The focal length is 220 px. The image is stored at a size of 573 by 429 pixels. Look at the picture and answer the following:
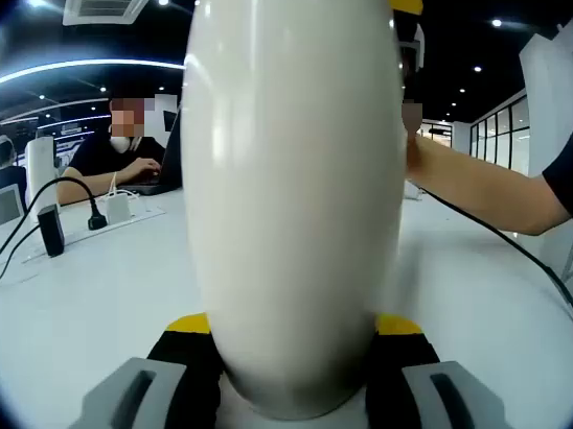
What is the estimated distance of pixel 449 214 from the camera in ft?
1.014

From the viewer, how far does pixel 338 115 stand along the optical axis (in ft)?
0.137

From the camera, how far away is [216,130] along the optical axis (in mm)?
45

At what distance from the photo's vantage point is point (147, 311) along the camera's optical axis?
0.110m

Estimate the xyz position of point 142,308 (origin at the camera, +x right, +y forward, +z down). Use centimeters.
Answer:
(-9.5, 11.2, 6.1)

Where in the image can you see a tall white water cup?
[292,163]

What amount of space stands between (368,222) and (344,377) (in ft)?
0.192

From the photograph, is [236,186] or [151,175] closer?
[236,186]

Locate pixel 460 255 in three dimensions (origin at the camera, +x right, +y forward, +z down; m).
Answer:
(0.169, 0.165, 0.042)

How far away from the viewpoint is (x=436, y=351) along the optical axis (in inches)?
2.86

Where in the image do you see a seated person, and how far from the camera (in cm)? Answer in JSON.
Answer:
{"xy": [124, 151], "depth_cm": 72.1}

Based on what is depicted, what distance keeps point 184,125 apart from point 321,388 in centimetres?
9.5

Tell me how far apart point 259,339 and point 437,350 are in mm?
87

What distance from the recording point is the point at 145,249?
197 millimetres

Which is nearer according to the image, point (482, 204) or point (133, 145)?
point (482, 204)

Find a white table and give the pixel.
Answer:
[73,287]

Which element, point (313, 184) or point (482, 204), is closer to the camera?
point (313, 184)

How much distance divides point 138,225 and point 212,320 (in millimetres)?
282

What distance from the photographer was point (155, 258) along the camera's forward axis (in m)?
0.182

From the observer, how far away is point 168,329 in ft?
0.264
